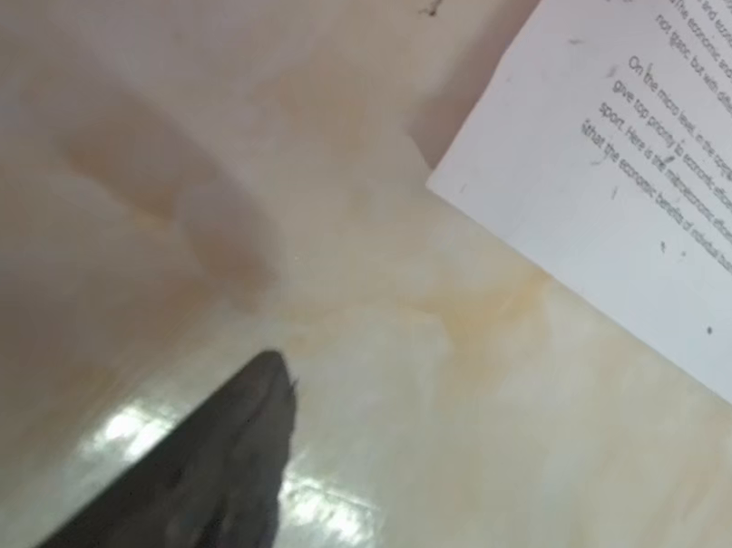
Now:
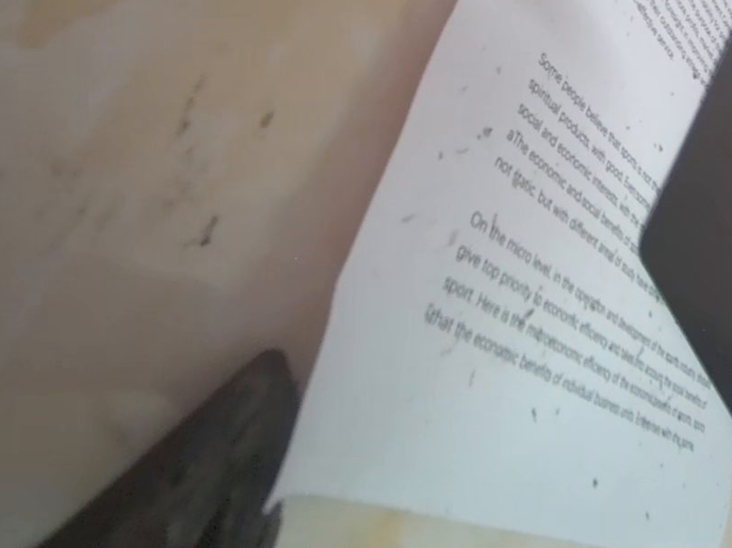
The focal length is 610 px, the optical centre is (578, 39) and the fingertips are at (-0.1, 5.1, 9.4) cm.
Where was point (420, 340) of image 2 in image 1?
[574, 145]
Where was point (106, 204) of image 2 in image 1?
out of view
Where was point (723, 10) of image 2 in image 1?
out of view
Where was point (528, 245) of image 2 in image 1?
[676, 100]
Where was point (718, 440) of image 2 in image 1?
out of view
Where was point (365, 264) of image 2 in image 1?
[531, 64]
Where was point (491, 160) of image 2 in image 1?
[652, 15]
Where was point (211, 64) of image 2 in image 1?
out of view
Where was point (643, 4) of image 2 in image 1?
out of view
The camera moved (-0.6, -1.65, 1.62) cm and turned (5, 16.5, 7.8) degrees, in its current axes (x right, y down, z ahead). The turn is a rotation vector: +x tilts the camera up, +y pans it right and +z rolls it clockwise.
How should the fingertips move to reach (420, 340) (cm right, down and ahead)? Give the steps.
In image 1: (574, 145)
Lens distortion: small, but non-square pixels can throw off triangulation
Estimated depth ≈ 11.9 cm
Right of the camera ≈ -3.1 cm
Down from the camera ≈ 5.5 cm
Offset = (right, down, depth) − fingertips = (-3.1, 5.5, 11.9) − (-0.1, 5.1, 9.4) = (-3.0, 0.4, 2.5) cm
Between the fingers? no
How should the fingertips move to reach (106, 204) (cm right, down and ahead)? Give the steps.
In image 1: out of view, so can't triangulate
Estimated depth ≈ 8.0 cm
Right of the camera ≈ -6.2 cm
Down from the camera ≈ 2.0 cm
Offset = (right, down, depth) − fingertips = (-6.2, 2.0, 8.0) − (-0.1, 5.1, 9.4) = (-6.1, -3.1, -1.4) cm
Between the fingers? no
